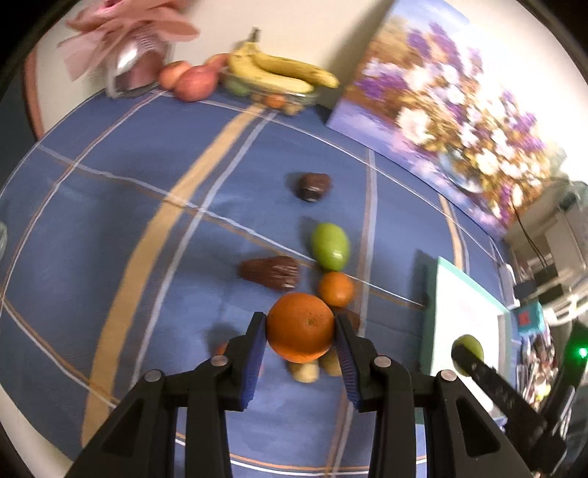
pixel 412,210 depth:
13.3 inches
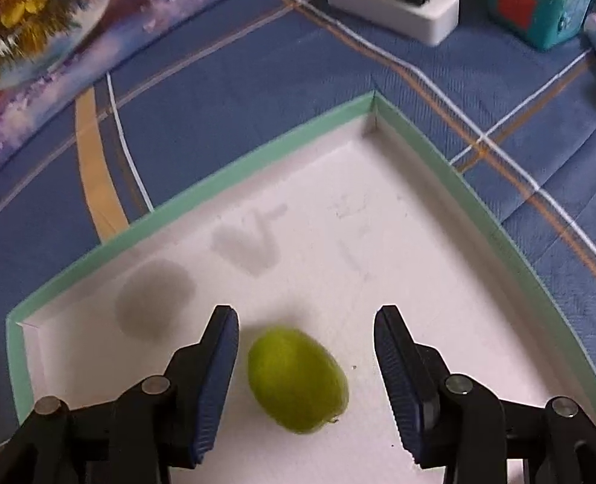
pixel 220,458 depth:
6.4 inches
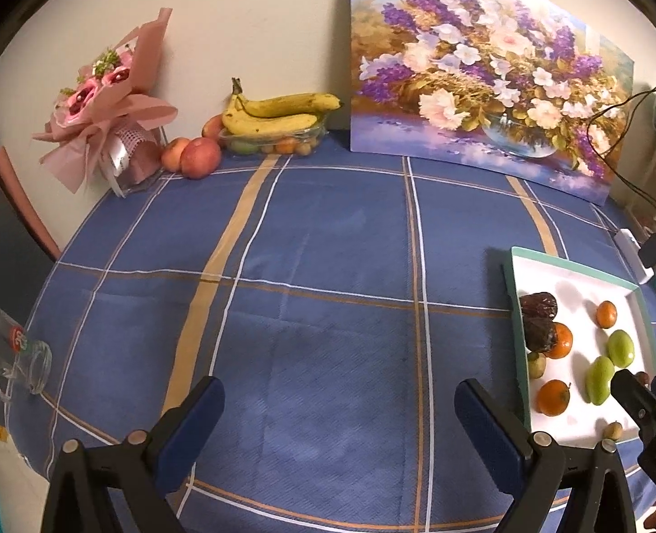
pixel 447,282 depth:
10.7 inches
